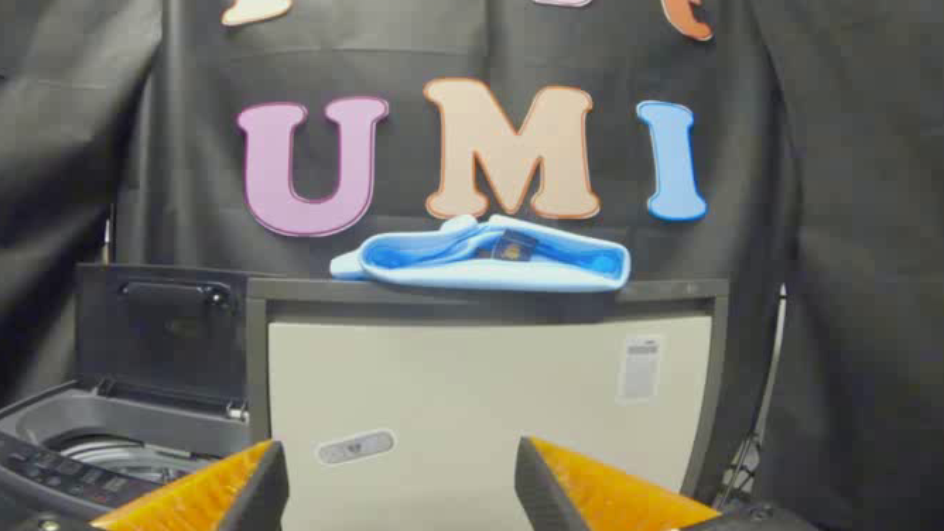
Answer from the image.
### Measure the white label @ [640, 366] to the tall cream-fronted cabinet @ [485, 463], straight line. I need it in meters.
about 0.152 m

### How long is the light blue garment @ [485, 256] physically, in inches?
about 7.5 in

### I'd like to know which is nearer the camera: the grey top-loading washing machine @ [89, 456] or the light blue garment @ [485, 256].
the light blue garment

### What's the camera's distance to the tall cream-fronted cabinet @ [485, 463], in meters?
about 0.320 m

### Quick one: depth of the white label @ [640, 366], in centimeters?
about 33.2 cm

